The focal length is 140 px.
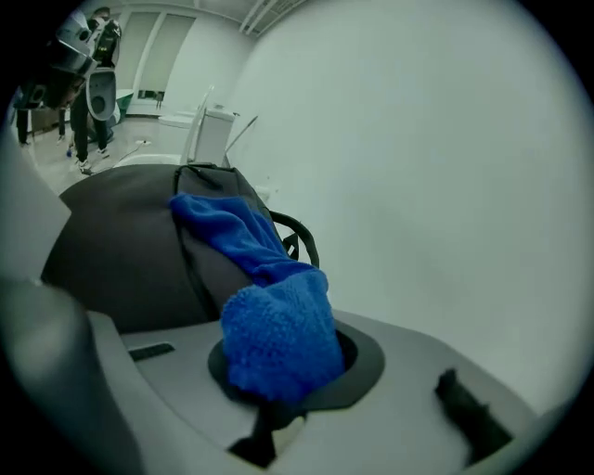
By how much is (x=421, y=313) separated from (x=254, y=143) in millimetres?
1339

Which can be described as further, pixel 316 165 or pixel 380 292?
pixel 316 165

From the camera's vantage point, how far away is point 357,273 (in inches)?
16.10

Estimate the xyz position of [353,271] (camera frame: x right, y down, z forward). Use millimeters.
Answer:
(163, 99, 421)

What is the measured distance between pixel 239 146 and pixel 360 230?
1442mm

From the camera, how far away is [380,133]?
31.9cm

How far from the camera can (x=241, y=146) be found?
1134 mm

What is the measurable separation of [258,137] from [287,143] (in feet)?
1.433

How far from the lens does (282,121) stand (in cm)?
68.0

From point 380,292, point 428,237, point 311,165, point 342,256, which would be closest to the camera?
point 428,237

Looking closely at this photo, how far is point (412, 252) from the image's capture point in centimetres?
29.2

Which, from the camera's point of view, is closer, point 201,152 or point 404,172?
point 404,172

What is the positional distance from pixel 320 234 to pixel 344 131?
387 mm

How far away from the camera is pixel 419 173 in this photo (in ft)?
0.864

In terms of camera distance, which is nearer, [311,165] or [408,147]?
[408,147]

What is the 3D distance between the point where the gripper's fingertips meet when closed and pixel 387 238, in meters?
0.338

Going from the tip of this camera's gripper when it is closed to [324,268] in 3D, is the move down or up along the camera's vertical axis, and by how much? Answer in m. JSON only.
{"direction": "down", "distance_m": 0.052}

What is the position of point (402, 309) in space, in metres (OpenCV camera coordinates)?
(0.274, 0.189, 0.308)

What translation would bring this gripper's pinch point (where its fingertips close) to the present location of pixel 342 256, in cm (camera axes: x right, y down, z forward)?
(14.4, 0.2, 34.2)

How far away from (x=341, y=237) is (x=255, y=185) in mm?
748

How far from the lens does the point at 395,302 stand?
0.322 m

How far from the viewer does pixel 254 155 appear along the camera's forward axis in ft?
3.052

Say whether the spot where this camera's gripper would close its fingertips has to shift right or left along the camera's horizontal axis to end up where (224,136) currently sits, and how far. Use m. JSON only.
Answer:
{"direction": "left", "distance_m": 0.314}

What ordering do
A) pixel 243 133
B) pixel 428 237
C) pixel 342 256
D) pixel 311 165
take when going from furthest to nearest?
pixel 243 133 → pixel 311 165 → pixel 342 256 → pixel 428 237

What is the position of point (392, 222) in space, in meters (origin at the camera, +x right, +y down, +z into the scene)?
(0.238, -0.047, 0.329)

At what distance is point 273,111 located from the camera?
0.757 meters

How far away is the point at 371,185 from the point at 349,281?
30.5cm
